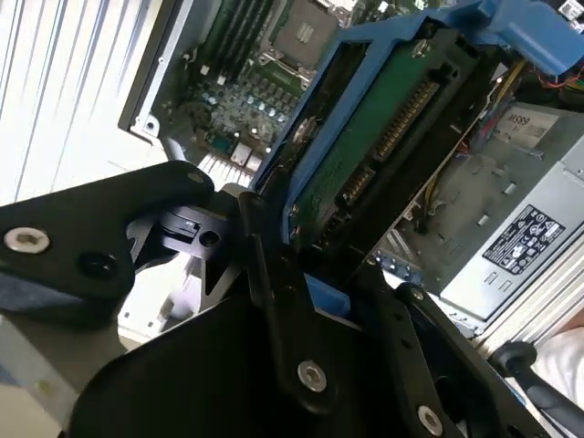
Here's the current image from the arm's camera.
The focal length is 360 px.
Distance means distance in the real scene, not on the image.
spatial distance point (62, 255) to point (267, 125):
39 cm.
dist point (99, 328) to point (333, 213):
7 cm.
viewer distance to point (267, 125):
44 cm.
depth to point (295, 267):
9 cm.
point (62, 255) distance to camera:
7 cm.
